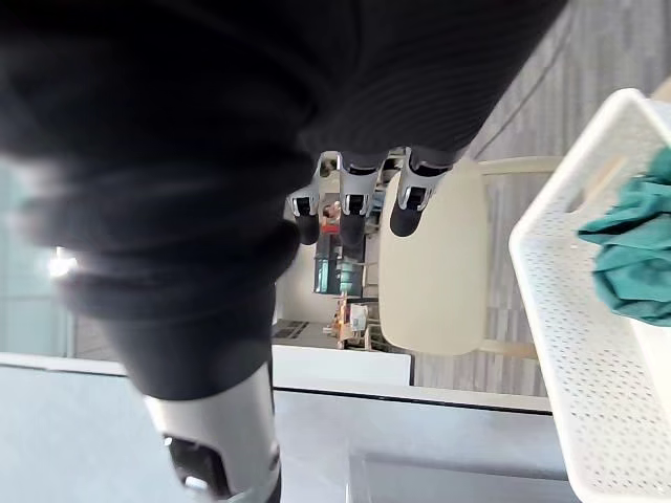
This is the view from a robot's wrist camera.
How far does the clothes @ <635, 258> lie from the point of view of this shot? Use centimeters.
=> around 34.5 centimeters
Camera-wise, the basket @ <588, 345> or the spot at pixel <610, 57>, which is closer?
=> the basket @ <588, 345>
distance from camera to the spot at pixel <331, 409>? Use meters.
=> around 0.689 meters
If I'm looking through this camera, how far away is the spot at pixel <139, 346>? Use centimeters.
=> around 6.1 centimeters
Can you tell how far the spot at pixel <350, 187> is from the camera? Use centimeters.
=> around 15.7 centimeters
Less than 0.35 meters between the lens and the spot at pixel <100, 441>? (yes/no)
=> no
